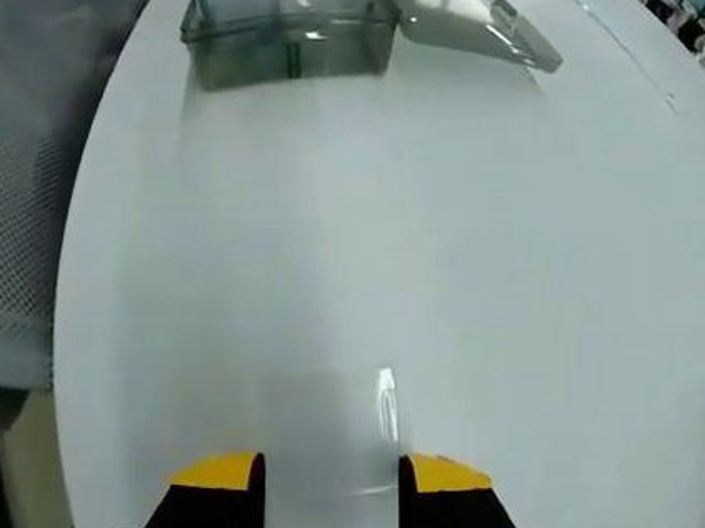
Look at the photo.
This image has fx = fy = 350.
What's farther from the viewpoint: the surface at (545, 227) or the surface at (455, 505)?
the surface at (545, 227)
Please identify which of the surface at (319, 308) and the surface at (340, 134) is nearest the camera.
the surface at (319, 308)
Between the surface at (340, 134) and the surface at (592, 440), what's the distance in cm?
19.3 cm
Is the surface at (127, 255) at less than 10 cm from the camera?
no
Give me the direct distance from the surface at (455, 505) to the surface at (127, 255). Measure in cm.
16.0 cm
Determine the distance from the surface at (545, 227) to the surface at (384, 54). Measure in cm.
12.7 cm
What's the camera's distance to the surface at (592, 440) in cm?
12.1 cm
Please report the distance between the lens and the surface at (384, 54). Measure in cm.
17.3 cm
